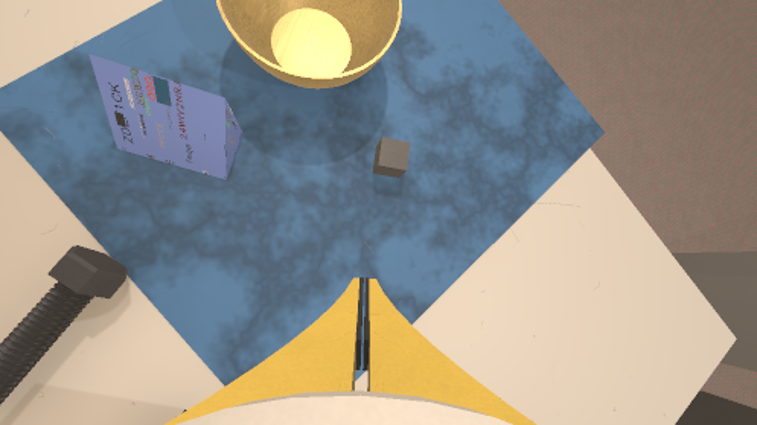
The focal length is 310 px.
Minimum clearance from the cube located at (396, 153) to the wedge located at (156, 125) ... 3.9 inches
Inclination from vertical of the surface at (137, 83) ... 38°
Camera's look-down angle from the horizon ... 75°
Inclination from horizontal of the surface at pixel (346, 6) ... 52°
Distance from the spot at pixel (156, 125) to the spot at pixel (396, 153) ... 6.1 inches
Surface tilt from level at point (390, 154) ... 0°
